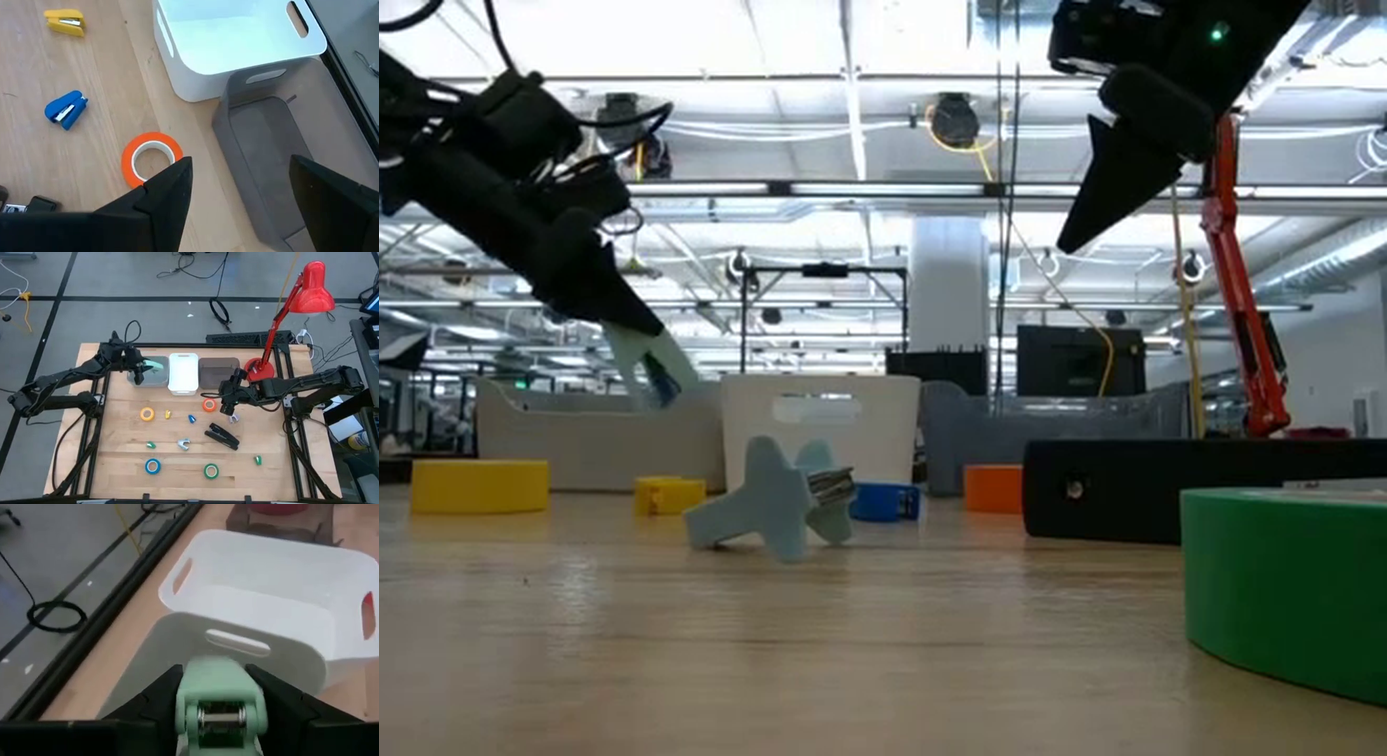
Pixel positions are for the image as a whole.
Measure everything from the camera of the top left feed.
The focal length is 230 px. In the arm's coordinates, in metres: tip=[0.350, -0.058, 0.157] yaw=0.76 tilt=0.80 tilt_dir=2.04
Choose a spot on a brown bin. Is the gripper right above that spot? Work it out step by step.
Brown bin: at (275, 156)
Going straight down, the gripper lands at: (186, 197)
Error right in the picture ≈ 0.116 m
Error up in the picture ≈ 0.055 m
Picture right, in the arm's axes = (cos(yaw), sin(yaw)) = (cos(0.76), sin(0.76)) = (0.725, 0.689)
Picture up, in the arm's axes = (-sin(yaw), cos(yaw)) = (-0.689, 0.725)
Move = error right · picture right + error up · picture up = 0.116 · (0.725, 0.689) + 0.055 · (-0.689, 0.725) = (0.046, 0.120) m
New position = tip + move = (0.350, -0.058) + (0.046, 0.120) = (0.396, 0.062) m
Length of the move = √(0.046² + 0.120²) = 0.129 m
Lined up (within 0.02 m)? 0.129 ≥ 0.02, so no
